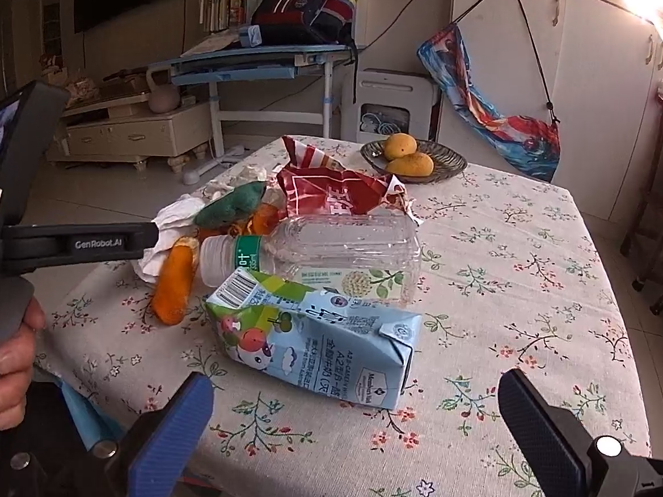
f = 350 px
Q: To make the centring error on the fruit bowl at [444, 157] worse, should the camera be rotated left or right?
A: left
Q: If the camera panned left, would the fruit bowl at [444, 157]'s distance from the centre of the view grow?
A: yes
